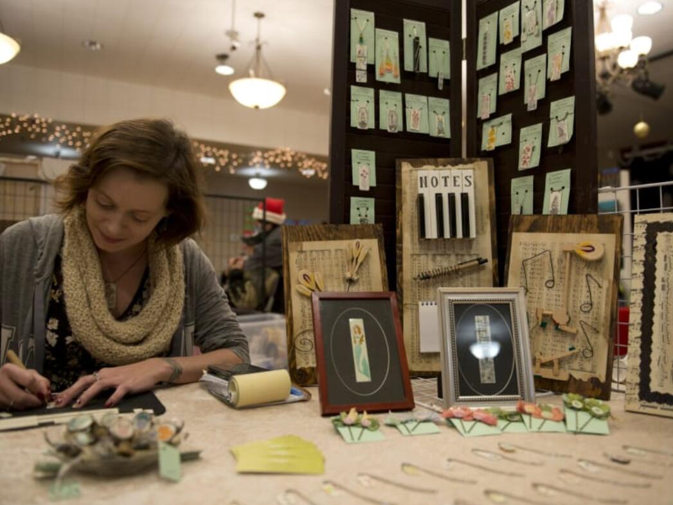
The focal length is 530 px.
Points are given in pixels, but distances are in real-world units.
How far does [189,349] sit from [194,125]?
18.7 ft

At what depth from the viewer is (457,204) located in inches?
51.9

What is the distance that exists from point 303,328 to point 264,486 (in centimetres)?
59

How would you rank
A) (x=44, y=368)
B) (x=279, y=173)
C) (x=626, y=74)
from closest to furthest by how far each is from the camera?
(x=44, y=368)
(x=626, y=74)
(x=279, y=173)

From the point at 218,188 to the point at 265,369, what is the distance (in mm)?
8010

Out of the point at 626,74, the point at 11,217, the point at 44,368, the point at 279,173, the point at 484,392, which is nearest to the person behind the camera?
the point at 484,392

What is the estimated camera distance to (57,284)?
1.28 meters

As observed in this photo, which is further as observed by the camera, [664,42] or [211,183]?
[211,183]

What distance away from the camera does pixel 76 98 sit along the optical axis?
5989 mm

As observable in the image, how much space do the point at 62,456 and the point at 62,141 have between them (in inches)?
251

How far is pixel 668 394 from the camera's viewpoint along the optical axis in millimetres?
944

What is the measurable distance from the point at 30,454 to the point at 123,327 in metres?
0.53

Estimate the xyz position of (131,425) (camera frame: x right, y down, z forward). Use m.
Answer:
(-0.27, 0.23, 0.70)

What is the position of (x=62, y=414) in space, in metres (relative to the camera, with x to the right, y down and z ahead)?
(-0.46, 0.27, 0.91)

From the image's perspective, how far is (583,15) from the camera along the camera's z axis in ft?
4.07

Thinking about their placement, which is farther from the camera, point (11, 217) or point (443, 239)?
point (11, 217)

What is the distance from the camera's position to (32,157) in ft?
10.4

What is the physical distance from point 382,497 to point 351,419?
0.25 metres

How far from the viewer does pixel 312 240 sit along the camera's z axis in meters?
1.29

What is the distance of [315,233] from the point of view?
1298 mm

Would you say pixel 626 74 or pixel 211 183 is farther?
pixel 211 183

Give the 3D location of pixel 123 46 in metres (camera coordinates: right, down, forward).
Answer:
(-2.08, -2.01, 5.25)

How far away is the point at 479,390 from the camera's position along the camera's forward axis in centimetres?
101
